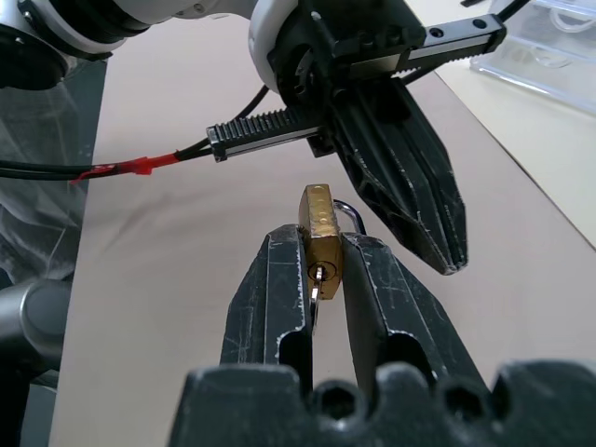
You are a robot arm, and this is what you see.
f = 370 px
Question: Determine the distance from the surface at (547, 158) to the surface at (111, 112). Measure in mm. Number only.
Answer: 409

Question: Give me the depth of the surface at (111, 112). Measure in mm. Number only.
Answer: 356

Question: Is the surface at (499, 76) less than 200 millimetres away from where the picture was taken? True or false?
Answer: False

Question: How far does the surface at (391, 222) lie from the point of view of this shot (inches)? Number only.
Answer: 5.2

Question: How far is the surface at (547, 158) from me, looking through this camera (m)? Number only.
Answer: 0.325

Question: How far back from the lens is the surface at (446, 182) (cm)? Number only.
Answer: 12.1

